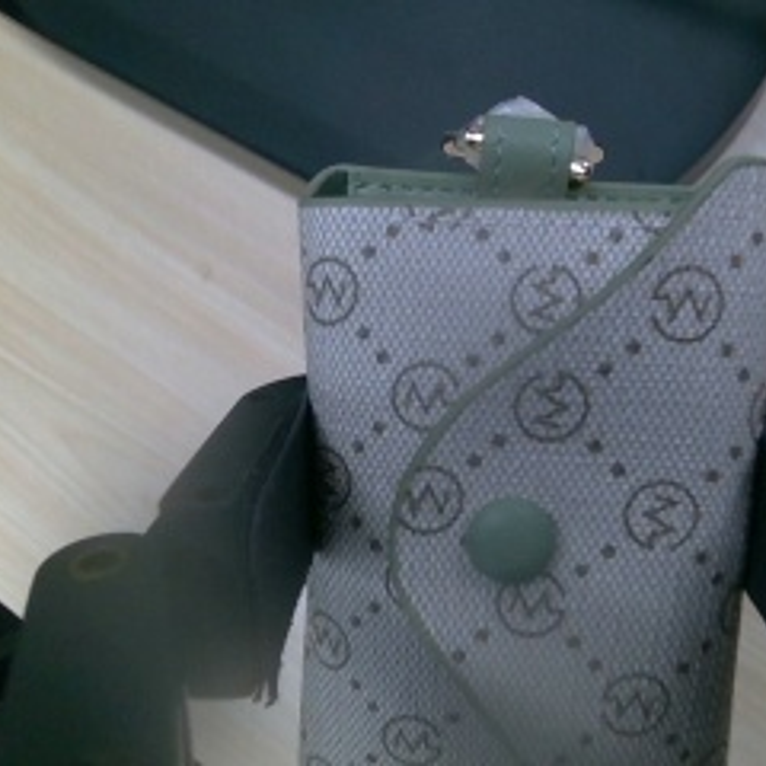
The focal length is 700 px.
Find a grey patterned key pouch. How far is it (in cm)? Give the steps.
Pixel: (540, 307)
Opposite edges: (320, 440), (754, 440)
Apparent size = 754 − 320 = 434 px
True size ≈ 5.1 cm
Depth = focal length × true size ÷ apparent size = 700 × 5.1 ÷ 434 = 8.2 cm
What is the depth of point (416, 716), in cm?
8.6
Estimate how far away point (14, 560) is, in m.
0.259
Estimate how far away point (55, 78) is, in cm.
24.7
